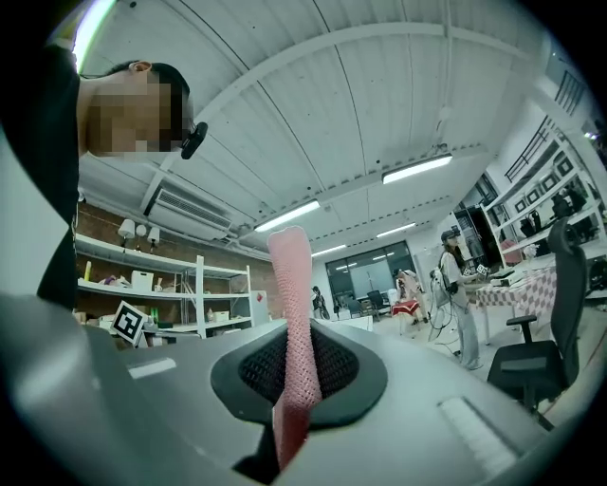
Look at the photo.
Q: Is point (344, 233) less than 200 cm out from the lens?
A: no
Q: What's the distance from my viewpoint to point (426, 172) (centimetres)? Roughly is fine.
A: 206 cm
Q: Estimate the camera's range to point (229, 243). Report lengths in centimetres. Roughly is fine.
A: 280 cm
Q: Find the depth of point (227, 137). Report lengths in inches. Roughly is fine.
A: 48 in
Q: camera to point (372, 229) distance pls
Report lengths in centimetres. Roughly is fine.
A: 378 cm
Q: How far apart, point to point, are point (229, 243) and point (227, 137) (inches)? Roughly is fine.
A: 82 in
